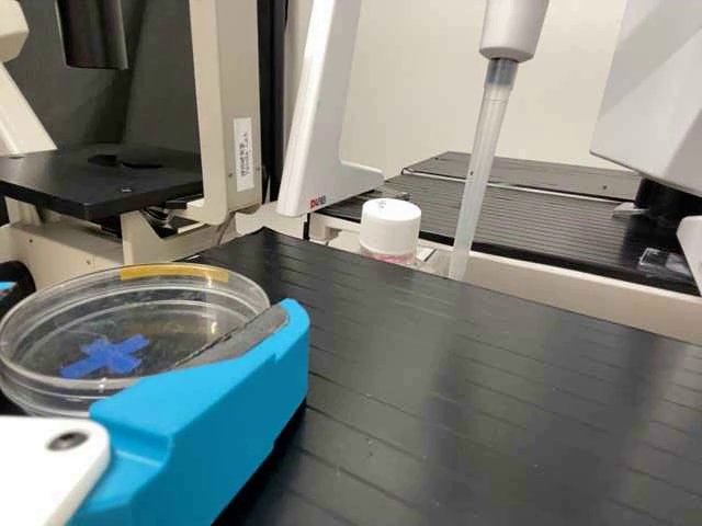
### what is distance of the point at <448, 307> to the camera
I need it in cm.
26.1 centimetres

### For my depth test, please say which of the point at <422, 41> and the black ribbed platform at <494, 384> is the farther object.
the point at <422, 41>

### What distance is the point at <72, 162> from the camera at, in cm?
44.6 centimetres

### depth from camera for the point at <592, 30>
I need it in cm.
101.2 centimetres

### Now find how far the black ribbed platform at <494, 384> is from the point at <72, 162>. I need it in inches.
16.4 inches

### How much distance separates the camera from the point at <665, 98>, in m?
0.415 metres

